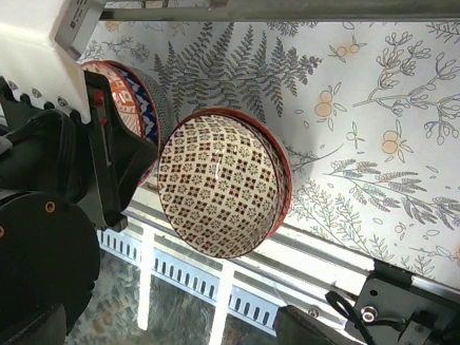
**How wide do my fingers need to spread to hold the brown-flowered bowl? Round it.**
0.11 metres

**Give the depth of the brown-flowered bowl relative to the camera. Round it.**
0.31 metres

